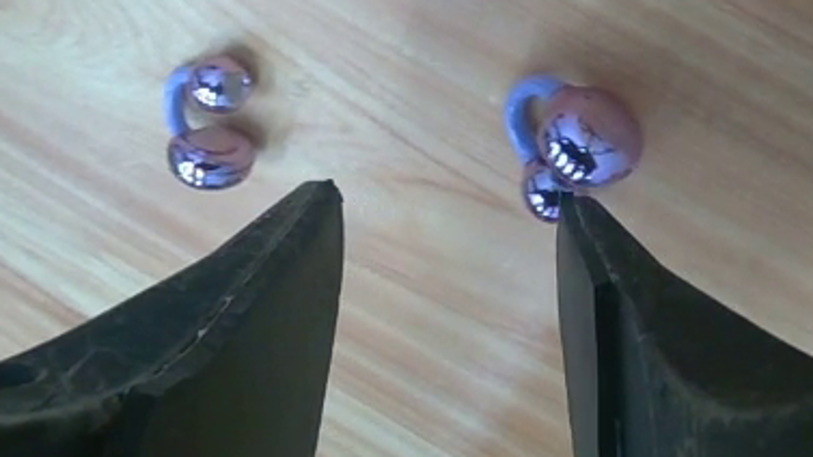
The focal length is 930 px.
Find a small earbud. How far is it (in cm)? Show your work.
Position in the image: (208, 85)
Opposite edges: (207, 59), (211, 188)
Span in the image = √((211 − 207)² + (188 − 59)²) = 129 px
Physical span ≈ 2.8 cm
Distance from the camera = focal length × physical span ÷ span in the image = 930 × 2.8 ÷ 129 = 20.2 cm
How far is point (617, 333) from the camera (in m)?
0.088
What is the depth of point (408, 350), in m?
0.223
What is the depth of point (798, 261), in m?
0.169
